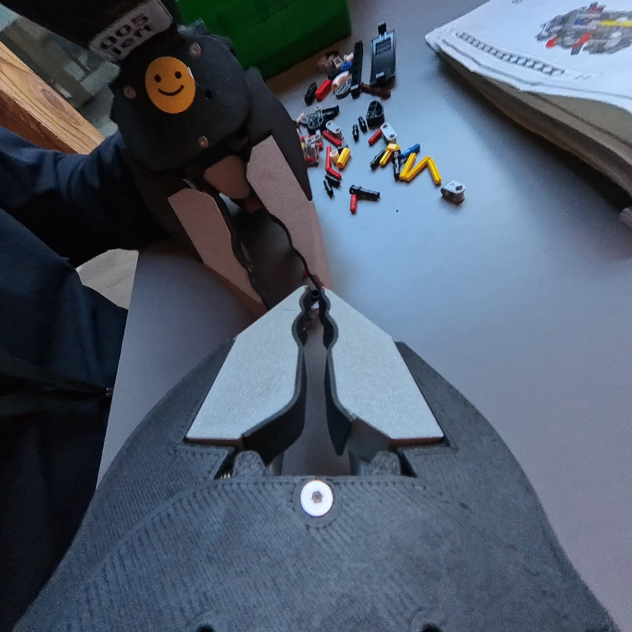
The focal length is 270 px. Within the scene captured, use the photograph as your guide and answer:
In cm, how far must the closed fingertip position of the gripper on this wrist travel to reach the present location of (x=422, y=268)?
7.1

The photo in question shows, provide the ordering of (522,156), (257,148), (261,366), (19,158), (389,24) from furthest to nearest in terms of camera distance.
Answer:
(389,24), (19,158), (522,156), (257,148), (261,366)

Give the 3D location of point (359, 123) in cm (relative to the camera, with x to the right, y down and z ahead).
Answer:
(4.0, -17.6, 24.3)

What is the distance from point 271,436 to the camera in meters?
0.067

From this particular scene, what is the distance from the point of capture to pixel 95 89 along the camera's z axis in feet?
11.198

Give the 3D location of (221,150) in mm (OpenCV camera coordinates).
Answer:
(-55, -96, 154)

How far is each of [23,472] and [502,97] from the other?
440 millimetres

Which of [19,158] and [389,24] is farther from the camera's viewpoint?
[389,24]

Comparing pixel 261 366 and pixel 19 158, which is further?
pixel 19 158

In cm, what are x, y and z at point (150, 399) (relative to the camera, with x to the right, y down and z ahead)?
(-13.3, 6.7, 21.2)

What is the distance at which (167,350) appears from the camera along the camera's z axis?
22.7cm

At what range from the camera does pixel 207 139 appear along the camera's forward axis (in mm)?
145

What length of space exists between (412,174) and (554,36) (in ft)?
0.416

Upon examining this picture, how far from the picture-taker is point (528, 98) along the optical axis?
162mm

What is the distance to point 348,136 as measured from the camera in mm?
247

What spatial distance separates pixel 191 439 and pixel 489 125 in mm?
260

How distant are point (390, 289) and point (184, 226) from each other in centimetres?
13.2

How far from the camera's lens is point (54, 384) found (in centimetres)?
20.7

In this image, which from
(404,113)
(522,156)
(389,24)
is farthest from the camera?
(389,24)

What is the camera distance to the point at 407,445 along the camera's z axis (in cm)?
6.4

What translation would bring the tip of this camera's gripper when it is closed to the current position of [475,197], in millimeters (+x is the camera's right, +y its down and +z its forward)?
(104, -63, 20)

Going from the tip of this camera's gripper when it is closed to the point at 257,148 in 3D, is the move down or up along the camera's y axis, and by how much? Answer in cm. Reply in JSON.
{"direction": "up", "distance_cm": 8.1}

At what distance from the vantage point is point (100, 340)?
0.268m

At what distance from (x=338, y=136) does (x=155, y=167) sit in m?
0.170

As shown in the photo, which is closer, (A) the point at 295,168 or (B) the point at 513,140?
(A) the point at 295,168

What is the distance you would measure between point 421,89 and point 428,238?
16.1cm

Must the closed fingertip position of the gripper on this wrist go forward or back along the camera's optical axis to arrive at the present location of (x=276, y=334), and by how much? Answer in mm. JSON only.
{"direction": "back", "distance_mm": 54}
